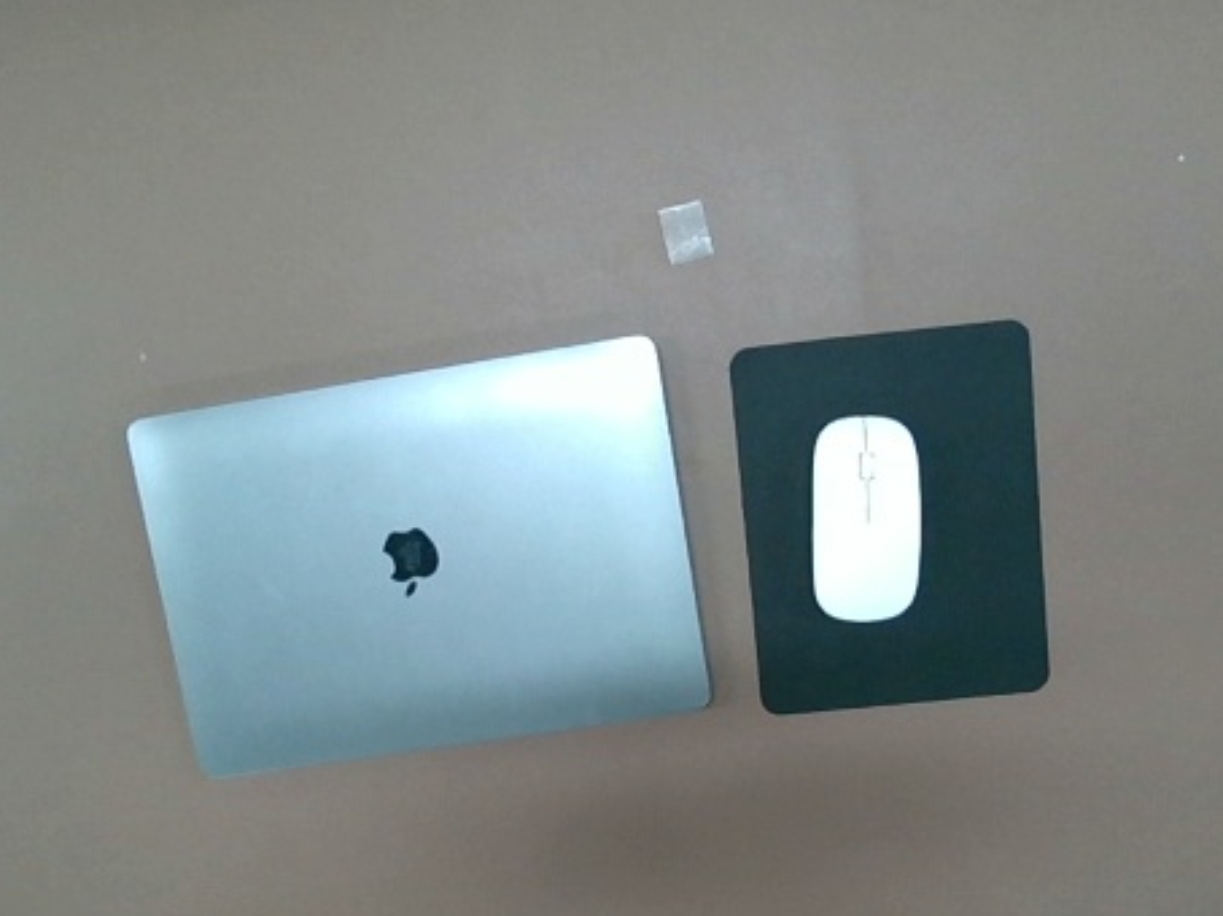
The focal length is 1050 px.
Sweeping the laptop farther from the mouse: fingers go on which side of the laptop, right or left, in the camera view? Right
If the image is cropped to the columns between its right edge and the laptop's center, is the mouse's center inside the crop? Yes
